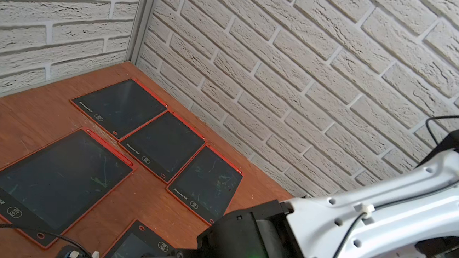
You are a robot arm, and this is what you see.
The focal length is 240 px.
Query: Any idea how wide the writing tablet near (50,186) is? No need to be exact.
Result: About 6 inches
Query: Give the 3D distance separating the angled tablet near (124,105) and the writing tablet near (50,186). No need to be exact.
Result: About 11 inches
